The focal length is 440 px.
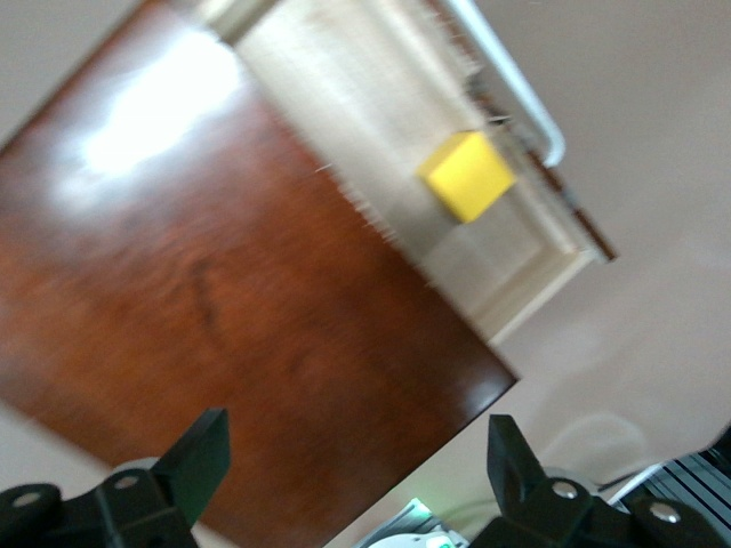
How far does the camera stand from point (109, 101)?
0.240 m

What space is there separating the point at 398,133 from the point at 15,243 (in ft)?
0.890

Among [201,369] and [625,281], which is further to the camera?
[625,281]

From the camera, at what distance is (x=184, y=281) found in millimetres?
276

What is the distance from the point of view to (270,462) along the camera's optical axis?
328 mm

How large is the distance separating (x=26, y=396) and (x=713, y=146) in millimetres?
728

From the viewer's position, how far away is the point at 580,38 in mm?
474

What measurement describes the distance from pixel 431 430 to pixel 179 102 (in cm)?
28.5

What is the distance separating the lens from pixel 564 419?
0.628 m

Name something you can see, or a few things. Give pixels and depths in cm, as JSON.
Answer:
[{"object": "block", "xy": [466, 175], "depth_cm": 33.6}, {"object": "drawer", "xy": [377, 113], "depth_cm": 35.4}]

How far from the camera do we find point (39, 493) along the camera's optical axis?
0.103 m

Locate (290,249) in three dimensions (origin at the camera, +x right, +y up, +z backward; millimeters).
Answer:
(-50, 19, -282)

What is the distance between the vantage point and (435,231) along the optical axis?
396 mm

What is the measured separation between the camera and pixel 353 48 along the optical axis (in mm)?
335

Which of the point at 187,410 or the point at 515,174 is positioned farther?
the point at 515,174

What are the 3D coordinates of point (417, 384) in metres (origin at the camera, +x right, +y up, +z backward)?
(0.036, -0.078, -0.330)

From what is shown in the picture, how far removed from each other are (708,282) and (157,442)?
68.2 centimetres

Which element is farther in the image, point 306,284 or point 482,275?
point 482,275
